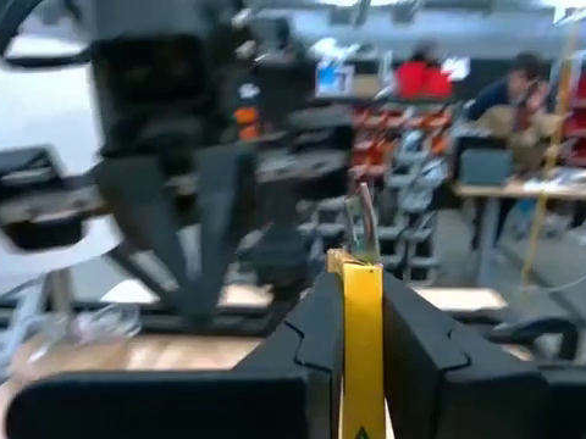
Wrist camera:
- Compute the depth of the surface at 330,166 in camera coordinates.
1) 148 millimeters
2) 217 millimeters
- 2
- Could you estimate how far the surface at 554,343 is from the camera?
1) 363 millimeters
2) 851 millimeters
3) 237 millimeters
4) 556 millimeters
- 4
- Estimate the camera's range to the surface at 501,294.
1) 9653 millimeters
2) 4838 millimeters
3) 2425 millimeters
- 3
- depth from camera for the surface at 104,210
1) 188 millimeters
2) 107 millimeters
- 1
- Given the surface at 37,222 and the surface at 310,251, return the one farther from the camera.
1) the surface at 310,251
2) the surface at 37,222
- 1
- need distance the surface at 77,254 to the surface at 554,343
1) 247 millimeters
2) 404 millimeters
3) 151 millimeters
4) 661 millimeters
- 4
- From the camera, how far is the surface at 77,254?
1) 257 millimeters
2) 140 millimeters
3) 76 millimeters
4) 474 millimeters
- 4
